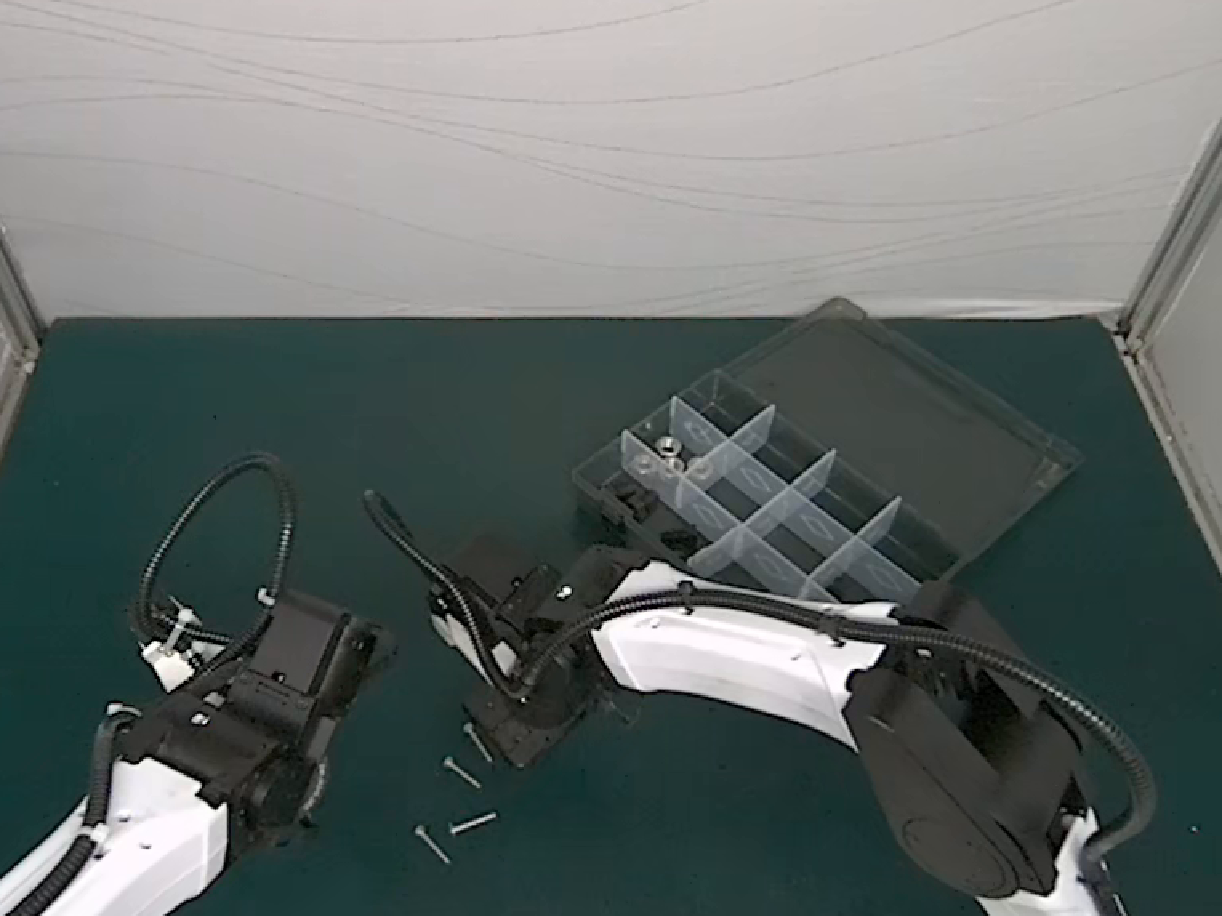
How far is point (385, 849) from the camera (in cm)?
89.2
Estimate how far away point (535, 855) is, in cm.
87.8
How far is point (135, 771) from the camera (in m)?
0.57
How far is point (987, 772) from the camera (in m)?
0.54
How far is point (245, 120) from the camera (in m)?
1.08
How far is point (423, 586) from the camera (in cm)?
77.4
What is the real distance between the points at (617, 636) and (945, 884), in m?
0.21
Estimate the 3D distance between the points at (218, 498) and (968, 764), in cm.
45.2
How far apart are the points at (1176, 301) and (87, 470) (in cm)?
112.5
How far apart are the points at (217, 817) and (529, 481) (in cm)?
54.2
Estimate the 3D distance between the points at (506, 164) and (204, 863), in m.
0.73
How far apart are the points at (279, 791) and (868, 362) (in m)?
0.82
